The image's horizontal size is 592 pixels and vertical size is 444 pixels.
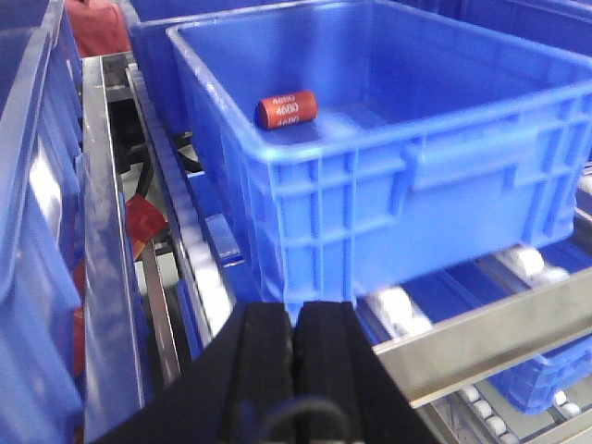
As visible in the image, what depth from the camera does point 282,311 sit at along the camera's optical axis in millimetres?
106

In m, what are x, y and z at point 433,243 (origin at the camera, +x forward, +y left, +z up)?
(0.396, -0.129, -0.037)

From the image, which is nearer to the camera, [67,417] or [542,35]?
[67,417]

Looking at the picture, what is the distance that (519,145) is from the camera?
35.0 cm

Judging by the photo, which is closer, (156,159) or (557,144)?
(557,144)

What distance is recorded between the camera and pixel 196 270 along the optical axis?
0.425 m

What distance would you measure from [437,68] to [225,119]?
1.124 ft

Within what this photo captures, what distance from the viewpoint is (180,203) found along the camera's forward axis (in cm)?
51.6

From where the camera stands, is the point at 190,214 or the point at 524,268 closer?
the point at 524,268

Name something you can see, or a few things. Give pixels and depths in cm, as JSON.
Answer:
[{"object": "blue bin", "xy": [416, 185], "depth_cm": 32.9}, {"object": "red printed cylinder", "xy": [287, 109], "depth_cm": 66.8}]

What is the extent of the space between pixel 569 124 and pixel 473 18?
0.433m

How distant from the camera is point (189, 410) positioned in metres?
0.071

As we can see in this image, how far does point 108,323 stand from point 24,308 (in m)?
0.120

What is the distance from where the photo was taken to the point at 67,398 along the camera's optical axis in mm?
298

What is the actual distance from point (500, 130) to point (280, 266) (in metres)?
0.196

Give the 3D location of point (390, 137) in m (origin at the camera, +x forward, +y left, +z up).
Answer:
(0.305, -0.071, 0.043)

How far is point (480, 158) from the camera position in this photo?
341 millimetres

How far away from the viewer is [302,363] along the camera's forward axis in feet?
0.292
